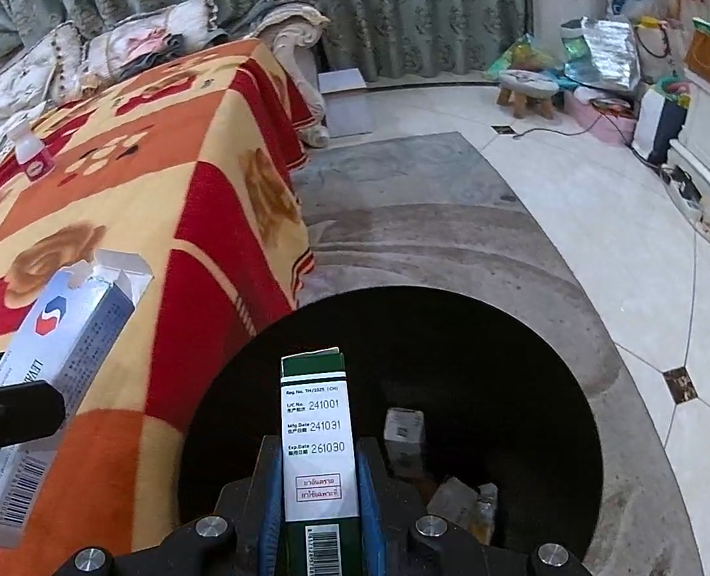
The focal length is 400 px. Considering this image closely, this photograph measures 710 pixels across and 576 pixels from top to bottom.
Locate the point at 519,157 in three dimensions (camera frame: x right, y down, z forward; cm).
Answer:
(57.4, -46.6, 126.8)

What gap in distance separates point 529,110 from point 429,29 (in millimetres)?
707

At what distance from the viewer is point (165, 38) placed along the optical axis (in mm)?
1157

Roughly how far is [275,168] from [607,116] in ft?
4.80

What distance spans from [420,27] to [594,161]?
1144 millimetres

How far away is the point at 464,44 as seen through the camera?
1.88 m

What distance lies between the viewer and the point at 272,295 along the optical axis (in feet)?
1.45

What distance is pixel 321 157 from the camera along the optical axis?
1.35m

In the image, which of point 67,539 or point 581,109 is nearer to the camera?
point 67,539

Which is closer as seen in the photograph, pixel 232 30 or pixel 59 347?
pixel 59 347

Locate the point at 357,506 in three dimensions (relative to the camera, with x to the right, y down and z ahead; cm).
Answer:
(0.2, 5.6, 9.3)

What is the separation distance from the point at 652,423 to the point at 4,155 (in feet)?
7.41

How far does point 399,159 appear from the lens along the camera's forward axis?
1286mm

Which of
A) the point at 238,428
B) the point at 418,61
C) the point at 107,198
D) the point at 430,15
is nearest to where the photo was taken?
the point at 238,428

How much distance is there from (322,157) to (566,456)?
1.31m

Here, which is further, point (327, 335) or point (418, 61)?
point (418, 61)

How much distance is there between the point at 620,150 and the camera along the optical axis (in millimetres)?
1322

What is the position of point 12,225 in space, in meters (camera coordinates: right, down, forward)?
(-0.438, -0.105, 0.379)

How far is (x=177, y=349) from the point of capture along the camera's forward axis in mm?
219

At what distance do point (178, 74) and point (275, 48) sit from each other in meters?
0.56

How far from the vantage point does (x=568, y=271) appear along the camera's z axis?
2.887ft

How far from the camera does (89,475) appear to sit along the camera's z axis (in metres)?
0.15

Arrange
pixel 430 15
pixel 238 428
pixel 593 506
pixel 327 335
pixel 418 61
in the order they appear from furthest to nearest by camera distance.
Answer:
pixel 418 61 > pixel 430 15 > pixel 327 335 > pixel 238 428 > pixel 593 506
